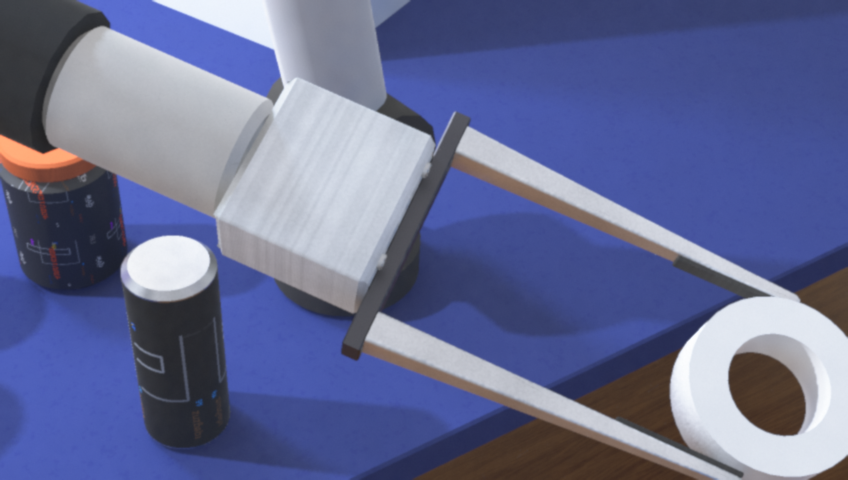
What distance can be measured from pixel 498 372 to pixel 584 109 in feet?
2.315

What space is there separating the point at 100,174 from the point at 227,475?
8.51 inches

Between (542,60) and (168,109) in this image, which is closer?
(168,109)

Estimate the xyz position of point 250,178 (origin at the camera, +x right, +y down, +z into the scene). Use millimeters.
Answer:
(-52, -19, 377)

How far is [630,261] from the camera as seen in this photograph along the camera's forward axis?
91.1 centimetres

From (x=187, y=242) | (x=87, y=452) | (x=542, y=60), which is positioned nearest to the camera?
(x=187, y=242)

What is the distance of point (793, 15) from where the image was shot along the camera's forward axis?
1.183 m

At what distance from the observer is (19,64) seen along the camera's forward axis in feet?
1.231

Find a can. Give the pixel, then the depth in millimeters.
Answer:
[177, 340], 696 millimeters

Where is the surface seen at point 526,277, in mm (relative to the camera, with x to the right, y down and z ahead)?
(73, 27, 893)

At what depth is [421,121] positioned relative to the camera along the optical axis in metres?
0.788

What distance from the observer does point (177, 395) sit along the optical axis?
726 millimetres

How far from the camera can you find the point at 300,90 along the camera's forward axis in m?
0.390

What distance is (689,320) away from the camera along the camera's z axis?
870mm

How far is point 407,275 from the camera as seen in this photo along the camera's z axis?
2.811 feet

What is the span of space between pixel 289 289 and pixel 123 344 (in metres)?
0.116

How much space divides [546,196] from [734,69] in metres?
0.761

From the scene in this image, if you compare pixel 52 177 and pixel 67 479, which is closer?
pixel 67 479
